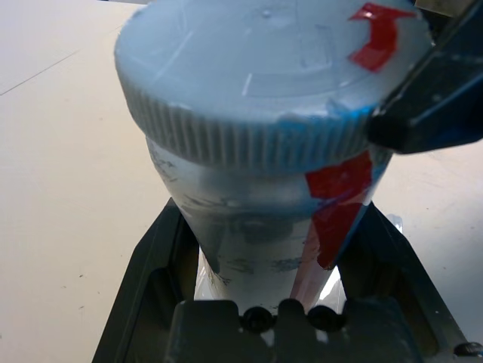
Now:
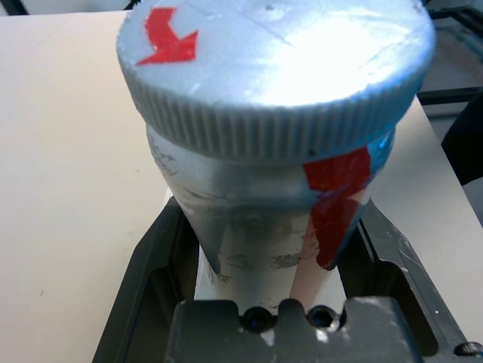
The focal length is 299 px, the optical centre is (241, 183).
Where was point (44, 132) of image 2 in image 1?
[111, 122]
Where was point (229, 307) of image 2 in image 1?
on the gripper
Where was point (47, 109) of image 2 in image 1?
[118, 100]
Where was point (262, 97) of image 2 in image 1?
moved
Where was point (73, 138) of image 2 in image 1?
[137, 132]
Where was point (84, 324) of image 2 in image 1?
hidden
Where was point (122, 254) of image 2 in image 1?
hidden
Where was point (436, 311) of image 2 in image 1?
on the gripper
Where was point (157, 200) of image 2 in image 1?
hidden
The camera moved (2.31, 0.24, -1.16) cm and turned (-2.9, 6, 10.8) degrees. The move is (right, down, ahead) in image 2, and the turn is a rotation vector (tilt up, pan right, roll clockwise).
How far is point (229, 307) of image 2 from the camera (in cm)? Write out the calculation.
Same point in image 1: it moves with the camera, so can't triangulate
Estimated depth ≈ 6.2 cm
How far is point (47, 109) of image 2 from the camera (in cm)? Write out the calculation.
Same point in image 1: (118, 100)
Lens distortion: small
Without the rotation = (118, 100) rotated by (2.9, -6, -10.8) degrees = (62, 108)
Disparity in x = 62 - 47 = 15 px
Pixels from centre = 62 - 241 = -179 px
Depth = (focal length * move right - pixels from centre * move ahead) / disparity = (299 * 2.31 - (-179) * (-1.16)) / 15 = (690.69 - 207.64) / 15 = 483.05 / 15 = 32.2 cm
